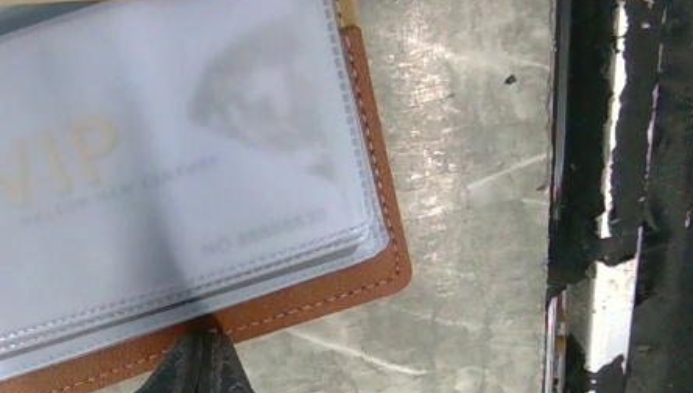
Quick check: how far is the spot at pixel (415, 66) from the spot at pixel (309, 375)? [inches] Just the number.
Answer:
2.9
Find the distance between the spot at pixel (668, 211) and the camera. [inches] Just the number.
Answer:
6.3
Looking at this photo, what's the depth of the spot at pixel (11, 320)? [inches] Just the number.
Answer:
4.8
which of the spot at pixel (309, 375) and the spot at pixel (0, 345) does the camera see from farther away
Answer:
spot at pixel (309, 375)
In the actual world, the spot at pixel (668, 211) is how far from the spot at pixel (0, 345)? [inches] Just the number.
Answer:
5.7
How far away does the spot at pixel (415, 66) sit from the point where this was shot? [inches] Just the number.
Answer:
5.4
